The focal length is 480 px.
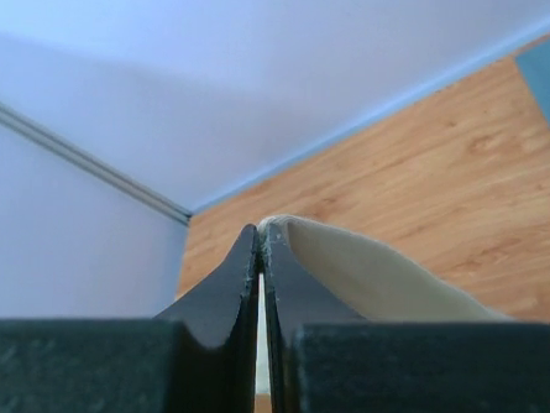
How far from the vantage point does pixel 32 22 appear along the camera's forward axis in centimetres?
82.0

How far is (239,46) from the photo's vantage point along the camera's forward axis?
32.71 inches

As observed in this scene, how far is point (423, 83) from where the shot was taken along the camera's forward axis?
0.863 meters

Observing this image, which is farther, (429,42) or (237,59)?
(237,59)

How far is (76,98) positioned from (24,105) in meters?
0.129

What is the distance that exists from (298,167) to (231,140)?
0.157 metres

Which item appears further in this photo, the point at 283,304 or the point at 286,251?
the point at 286,251

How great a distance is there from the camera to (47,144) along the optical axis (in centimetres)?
105.9

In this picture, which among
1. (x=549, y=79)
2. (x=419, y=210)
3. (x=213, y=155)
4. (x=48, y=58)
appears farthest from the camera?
(x=213, y=155)

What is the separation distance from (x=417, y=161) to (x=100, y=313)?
2.385ft

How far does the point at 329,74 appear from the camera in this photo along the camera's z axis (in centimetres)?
87.0

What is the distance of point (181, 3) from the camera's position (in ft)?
2.520

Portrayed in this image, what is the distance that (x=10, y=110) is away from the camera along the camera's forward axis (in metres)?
1.006

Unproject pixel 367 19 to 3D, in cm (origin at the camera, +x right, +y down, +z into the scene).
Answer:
(15.2, -30.7, 76.8)

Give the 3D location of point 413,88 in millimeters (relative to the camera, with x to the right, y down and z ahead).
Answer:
(256, -218, 875)

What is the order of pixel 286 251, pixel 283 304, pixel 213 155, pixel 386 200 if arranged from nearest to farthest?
pixel 283 304 < pixel 286 251 < pixel 386 200 < pixel 213 155

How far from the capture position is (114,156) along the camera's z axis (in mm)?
1116

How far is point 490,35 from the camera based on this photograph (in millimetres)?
774

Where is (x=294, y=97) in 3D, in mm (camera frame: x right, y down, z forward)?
(38, -213, 920)

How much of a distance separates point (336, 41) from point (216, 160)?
1.358 feet

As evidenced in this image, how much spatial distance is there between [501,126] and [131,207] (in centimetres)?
84.9

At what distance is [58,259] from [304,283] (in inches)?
40.32

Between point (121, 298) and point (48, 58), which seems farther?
point (121, 298)
